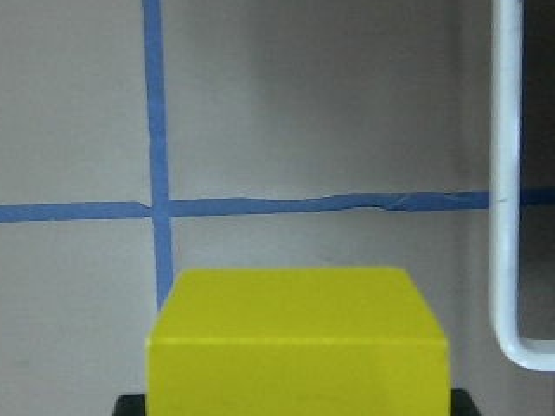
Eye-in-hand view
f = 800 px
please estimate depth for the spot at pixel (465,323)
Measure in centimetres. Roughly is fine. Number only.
47

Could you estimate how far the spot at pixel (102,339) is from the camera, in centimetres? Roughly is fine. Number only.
46

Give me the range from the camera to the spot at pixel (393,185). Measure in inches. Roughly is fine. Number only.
18

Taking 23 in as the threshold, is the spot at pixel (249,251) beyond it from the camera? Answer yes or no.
no

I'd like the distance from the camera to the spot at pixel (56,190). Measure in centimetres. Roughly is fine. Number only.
44

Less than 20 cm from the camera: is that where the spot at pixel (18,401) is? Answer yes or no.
no

